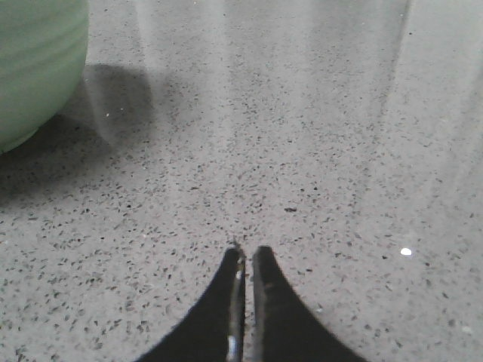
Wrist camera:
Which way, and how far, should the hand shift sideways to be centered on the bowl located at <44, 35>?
left by 9.7 centimeters
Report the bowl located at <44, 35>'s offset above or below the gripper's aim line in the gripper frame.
up by 7.0 centimeters
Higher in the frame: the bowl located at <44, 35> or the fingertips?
the bowl located at <44, 35>
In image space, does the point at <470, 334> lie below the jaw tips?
yep
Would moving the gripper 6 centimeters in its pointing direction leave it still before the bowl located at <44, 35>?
yep
